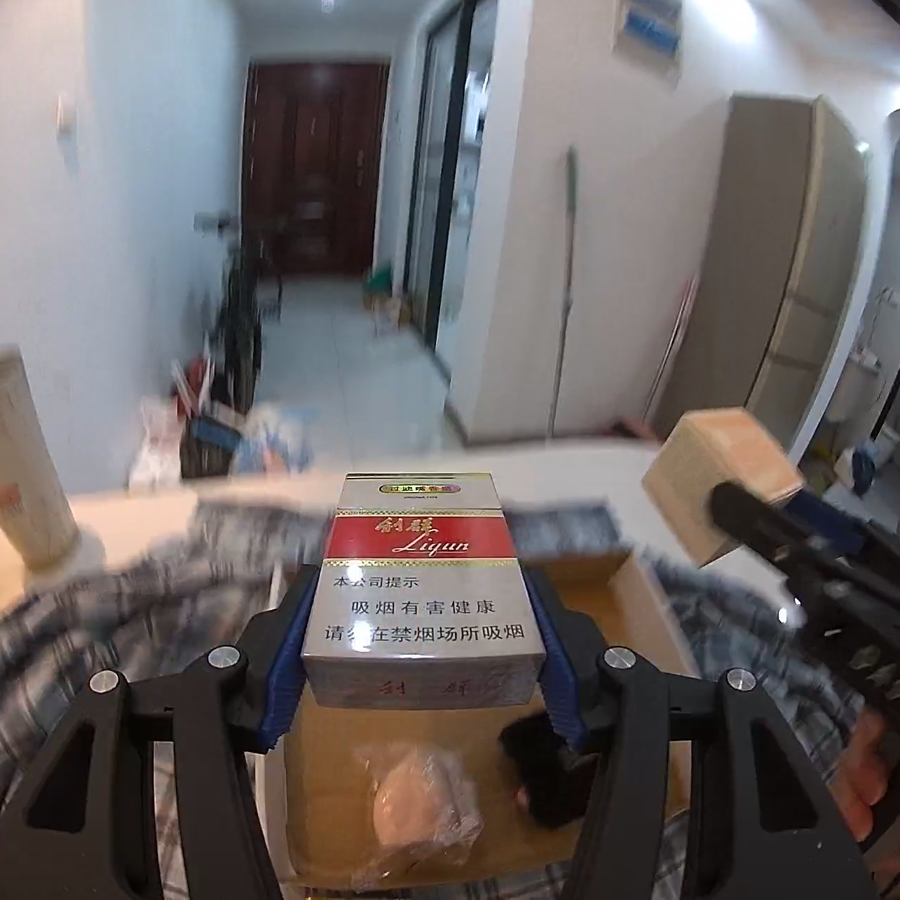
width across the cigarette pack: 0.054m
